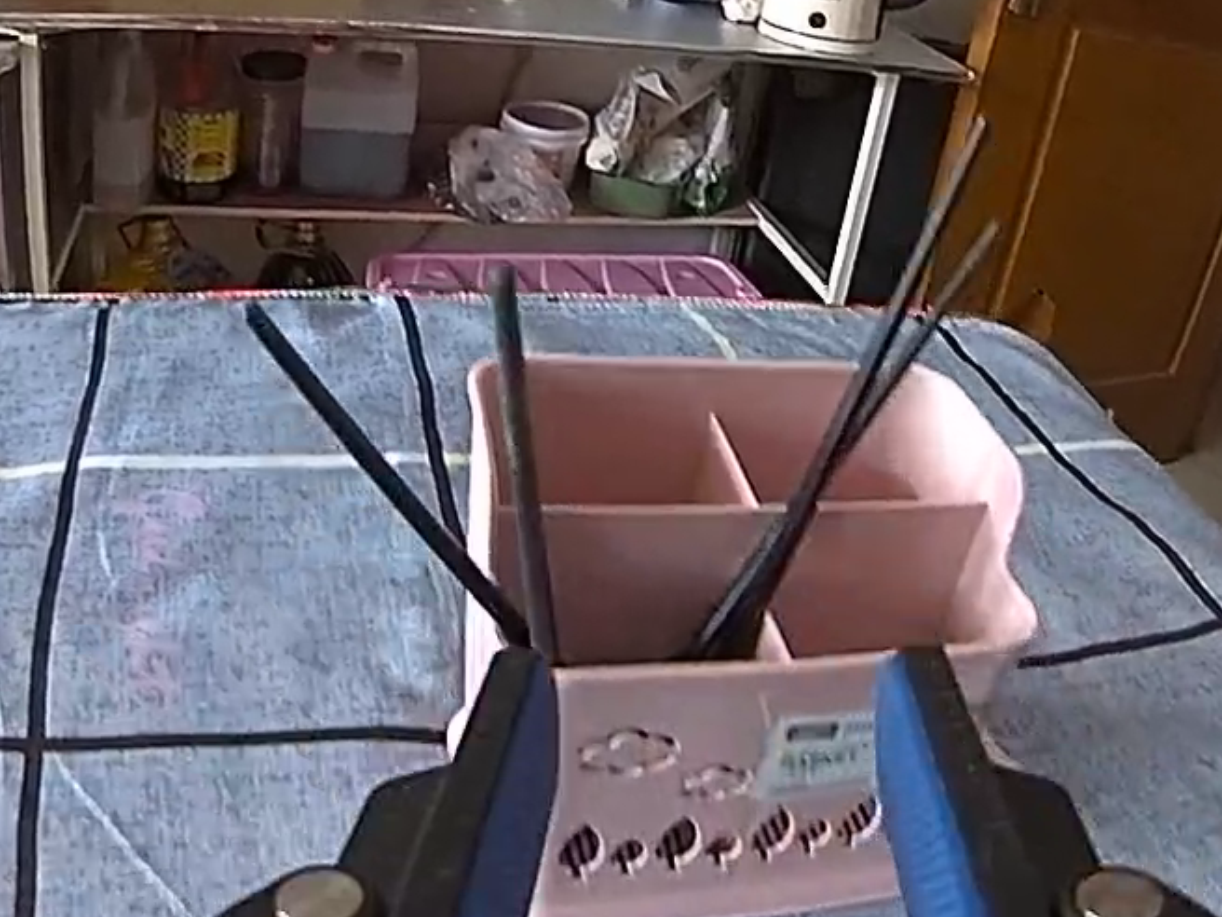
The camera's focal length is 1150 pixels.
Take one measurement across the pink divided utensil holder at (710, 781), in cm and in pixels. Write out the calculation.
Actual size ≈ 16.9 cm
Opposite edges: (783, 362), (783, 914)
Size in the image = 914 − 362 = 552 px
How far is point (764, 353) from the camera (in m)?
0.63
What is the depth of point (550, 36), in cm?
117.9
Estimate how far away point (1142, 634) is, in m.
0.47
